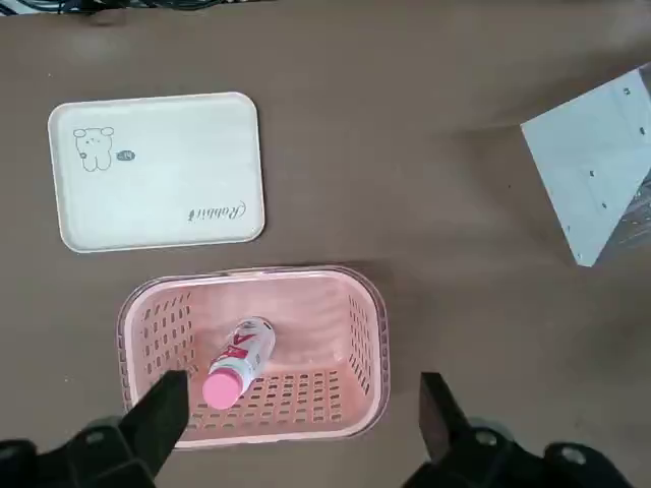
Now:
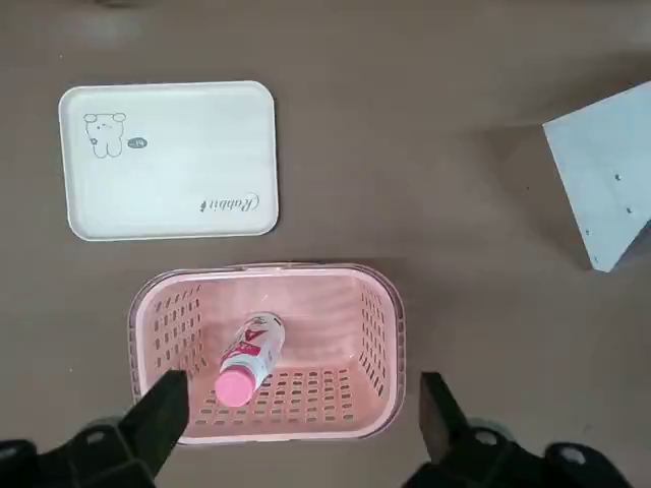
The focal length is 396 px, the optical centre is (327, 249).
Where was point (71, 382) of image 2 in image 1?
[66, 392]
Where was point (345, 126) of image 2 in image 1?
[327, 133]
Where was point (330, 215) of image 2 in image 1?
[315, 219]
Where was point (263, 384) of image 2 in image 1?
[254, 388]
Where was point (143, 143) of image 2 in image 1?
[131, 156]
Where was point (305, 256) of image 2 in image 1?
[293, 261]
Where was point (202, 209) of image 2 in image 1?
[190, 218]
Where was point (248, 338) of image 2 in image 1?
[236, 341]
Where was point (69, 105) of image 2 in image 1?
[59, 121]
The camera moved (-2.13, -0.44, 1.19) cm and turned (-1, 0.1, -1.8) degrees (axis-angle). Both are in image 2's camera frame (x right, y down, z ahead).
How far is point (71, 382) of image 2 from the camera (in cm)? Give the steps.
Match in image 1: (66, 392)
Lens distortion: small
Without the rotation = (66, 392) rotated by (1, -0.1, 1.8) degrees = (62, 376)
Shift in x = 62 − 71 = -9 px, too small to triangulate
Estimated depth ≈ 60.0 cm
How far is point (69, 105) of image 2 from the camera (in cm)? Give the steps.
Match in image 1: (59, 121)
Lens distortion: small
Without the rotation = (59, 121) rotated by (1, -0.1, 1.8) degrees = (61, 105)
Shift in x = 61 − 69 = -8 px, too small to triangulate
Estimated depth ≈ 56.6 cm
